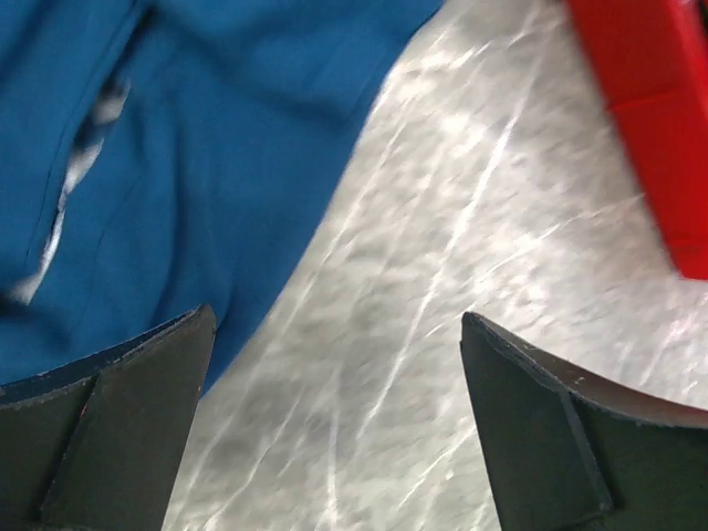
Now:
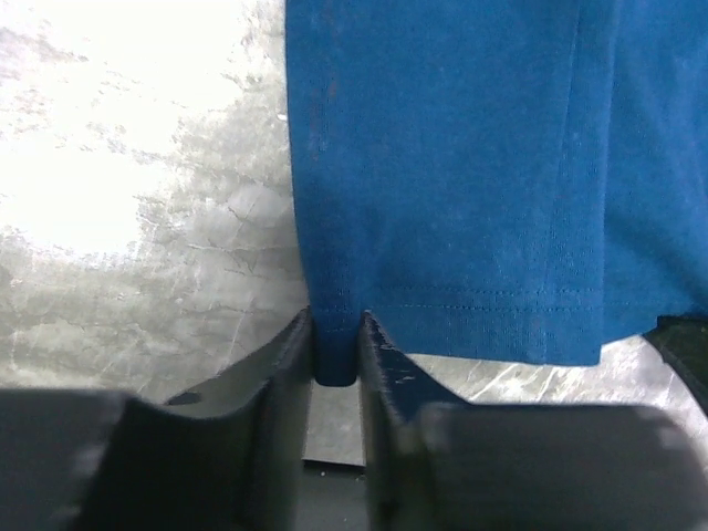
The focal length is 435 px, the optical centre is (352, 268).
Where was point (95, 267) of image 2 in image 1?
out of view
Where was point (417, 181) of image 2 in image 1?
out of view
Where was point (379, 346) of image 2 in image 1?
on the gripper
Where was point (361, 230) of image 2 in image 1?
out of view
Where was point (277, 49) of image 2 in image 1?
out of view
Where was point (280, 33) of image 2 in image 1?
out of view
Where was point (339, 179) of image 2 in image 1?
out of view
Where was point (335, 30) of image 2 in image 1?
out of view
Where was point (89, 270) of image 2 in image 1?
out of view
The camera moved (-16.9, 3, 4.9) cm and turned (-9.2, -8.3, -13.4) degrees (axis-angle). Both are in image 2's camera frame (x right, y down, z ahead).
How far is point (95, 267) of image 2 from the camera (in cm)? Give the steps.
Match in image 1: out of view, so can't triangulate
Estimated depth ~ 12.7 cm
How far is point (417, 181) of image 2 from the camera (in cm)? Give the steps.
Match in image 1: out of view, so can't triangulate
Estimated depth ~ 14.3 cm
